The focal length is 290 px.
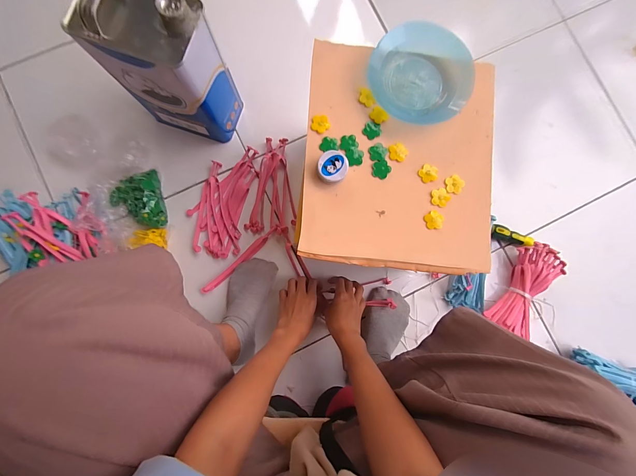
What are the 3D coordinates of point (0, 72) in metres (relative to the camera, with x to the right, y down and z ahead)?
(-0.648, -0.338, 0.593)

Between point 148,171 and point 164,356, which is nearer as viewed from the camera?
point 164,356

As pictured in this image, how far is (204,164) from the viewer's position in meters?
0.62

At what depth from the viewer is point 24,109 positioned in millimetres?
596

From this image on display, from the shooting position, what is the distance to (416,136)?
1.214ft

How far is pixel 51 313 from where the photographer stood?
0.20m

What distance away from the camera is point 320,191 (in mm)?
365

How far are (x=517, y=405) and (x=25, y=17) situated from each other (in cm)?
112.4

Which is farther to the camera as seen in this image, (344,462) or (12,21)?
(12,21)

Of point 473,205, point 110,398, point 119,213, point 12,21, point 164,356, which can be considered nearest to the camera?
point 110,398

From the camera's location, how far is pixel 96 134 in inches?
22.16

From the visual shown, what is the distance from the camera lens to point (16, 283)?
24.5cm

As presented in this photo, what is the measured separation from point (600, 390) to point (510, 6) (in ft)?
2.90

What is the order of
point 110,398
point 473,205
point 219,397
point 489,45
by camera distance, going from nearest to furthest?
point 110,398
point 219,397
point 473,205
point 489,45

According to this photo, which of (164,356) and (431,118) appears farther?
(431,118)

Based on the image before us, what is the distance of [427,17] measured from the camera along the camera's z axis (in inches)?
33.27

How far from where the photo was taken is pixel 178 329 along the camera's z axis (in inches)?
11.16

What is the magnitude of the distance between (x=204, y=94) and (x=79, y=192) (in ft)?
1.10

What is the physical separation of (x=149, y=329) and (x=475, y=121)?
43.7cm

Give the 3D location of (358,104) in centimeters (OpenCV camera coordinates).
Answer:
(5.2, -17.2, 37.3)

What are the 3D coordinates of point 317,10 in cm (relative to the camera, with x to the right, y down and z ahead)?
(-0.1, -53.0, 67.4)

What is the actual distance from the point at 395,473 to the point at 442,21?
1.05 metres

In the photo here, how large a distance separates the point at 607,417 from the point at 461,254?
183mm
